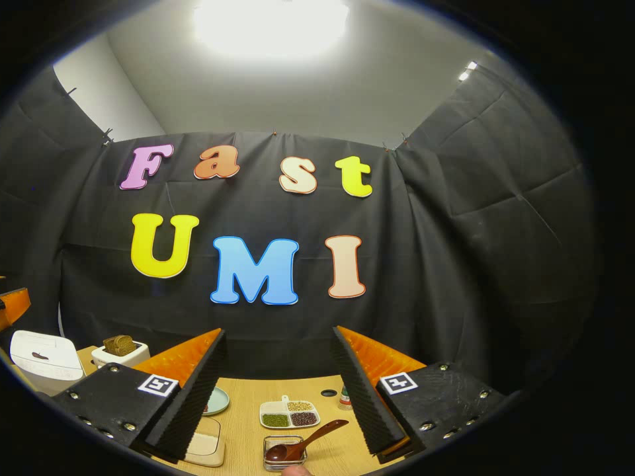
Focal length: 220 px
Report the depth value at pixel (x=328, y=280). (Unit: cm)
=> 90.6 centimeters
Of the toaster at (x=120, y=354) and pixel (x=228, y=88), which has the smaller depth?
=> the toaster at (x=120, y=354)
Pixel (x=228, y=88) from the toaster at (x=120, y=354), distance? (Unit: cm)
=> 260.2 centimeters
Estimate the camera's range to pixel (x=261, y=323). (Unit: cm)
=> 78.6 centimeters
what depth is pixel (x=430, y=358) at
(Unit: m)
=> 0.628 meters
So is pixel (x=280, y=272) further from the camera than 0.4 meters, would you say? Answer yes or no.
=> yes
